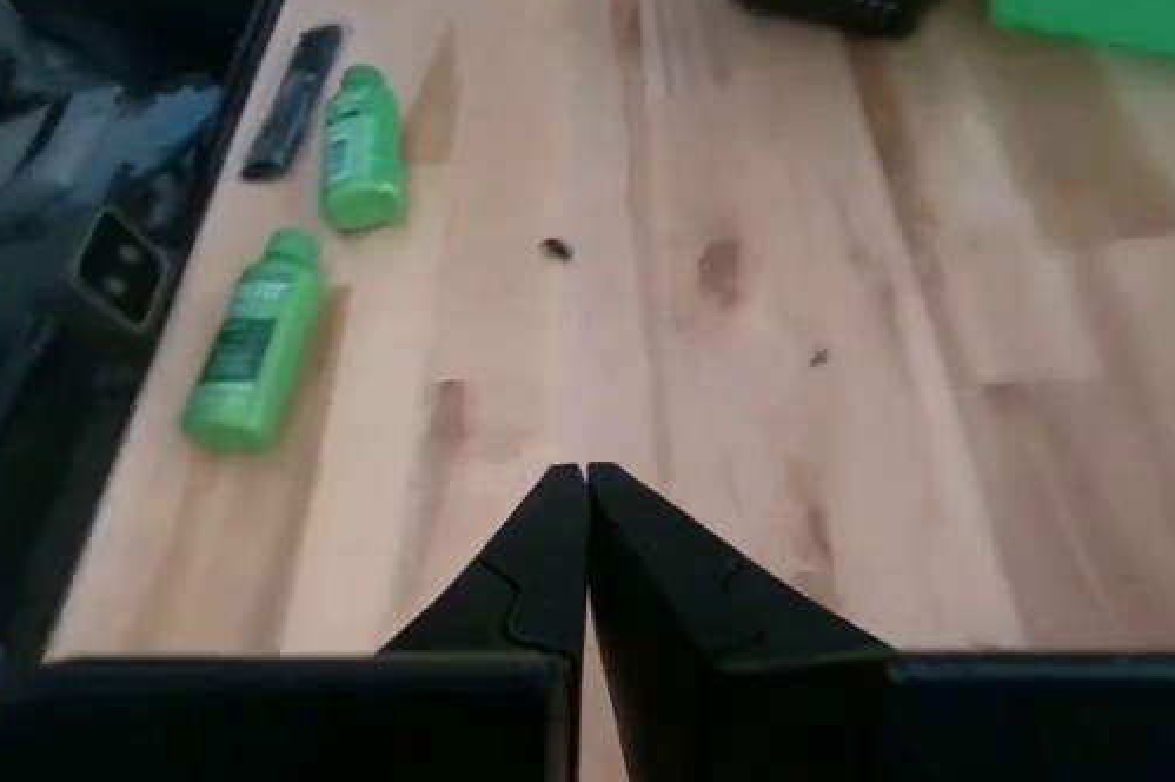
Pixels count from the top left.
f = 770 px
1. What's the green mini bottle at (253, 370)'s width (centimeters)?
Something like 3 centimeters.
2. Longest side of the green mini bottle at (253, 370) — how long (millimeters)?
It's 97 millimeters long.
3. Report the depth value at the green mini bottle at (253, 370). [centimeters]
About 29 centimeters.
